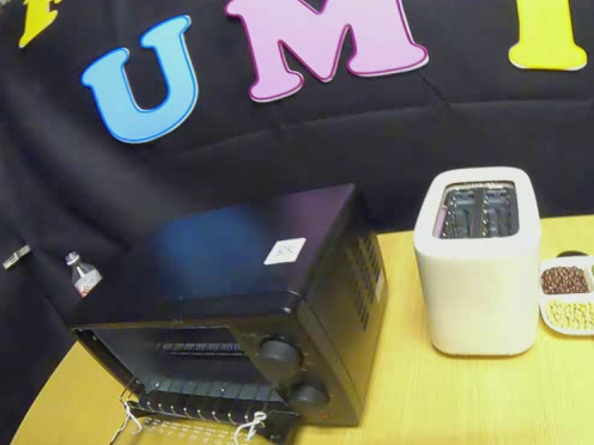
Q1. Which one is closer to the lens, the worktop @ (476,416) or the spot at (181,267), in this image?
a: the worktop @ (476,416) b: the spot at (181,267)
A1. a

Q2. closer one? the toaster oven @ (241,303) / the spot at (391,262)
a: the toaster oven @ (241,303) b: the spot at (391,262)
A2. a

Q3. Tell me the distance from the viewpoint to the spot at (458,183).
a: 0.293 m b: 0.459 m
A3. b

